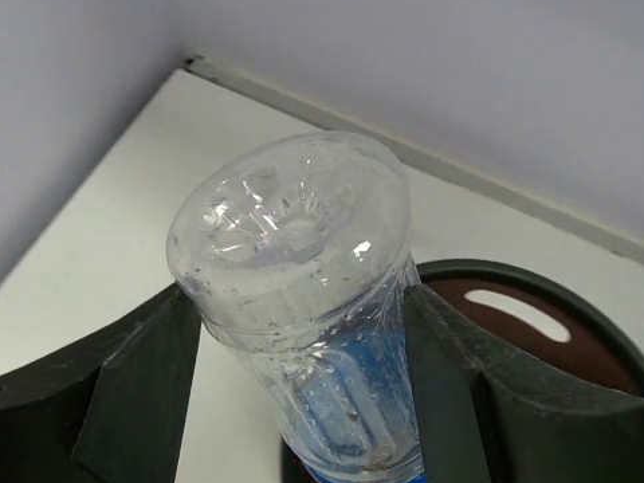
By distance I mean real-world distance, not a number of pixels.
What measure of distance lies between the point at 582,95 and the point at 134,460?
522 millimetres

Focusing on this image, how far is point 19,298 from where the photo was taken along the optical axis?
1.608ft

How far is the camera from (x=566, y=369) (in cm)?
30.2

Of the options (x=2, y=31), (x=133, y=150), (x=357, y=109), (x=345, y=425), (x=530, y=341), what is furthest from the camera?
(x=357, y=109)

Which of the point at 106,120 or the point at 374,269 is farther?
the point at 106,120

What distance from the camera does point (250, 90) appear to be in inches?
25.56

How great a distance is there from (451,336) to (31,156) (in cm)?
50.2

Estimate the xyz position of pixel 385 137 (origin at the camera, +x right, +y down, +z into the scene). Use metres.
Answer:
(0.078, -0.127, 0.640)

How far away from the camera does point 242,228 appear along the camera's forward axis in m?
0.148

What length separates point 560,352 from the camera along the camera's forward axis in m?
0.302

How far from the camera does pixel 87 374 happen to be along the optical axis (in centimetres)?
8.2

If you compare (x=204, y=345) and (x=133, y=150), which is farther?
(x=133, y=150)

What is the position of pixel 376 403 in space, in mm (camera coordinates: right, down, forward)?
(16, 47, 152)

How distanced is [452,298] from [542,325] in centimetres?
5.3

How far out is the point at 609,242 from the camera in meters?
0.603

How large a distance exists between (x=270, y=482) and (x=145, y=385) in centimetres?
38.3

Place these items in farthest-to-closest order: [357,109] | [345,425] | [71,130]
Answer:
[357,109] > [71,130] > [345,425]

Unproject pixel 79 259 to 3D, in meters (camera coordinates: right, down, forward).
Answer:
(-0.238, 0.018, 0.513)

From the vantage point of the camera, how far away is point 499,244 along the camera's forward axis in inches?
22.99

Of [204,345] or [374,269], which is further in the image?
[204,345]

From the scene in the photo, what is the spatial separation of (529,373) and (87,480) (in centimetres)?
6.9

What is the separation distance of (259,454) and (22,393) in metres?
0.413

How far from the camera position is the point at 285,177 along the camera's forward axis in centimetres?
15.5
